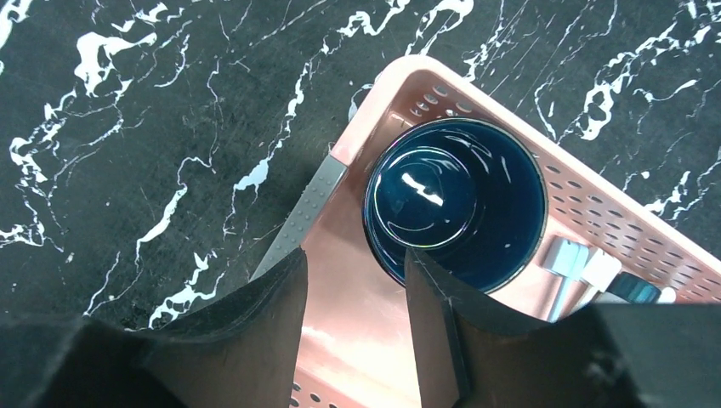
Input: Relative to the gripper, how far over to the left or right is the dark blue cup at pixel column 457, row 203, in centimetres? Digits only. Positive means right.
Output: +7.6
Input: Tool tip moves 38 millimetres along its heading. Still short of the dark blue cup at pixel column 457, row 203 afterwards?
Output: Yes.
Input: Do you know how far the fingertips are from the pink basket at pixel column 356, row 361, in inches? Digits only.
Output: 5.9
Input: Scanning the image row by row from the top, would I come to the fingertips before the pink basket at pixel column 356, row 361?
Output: Yes.
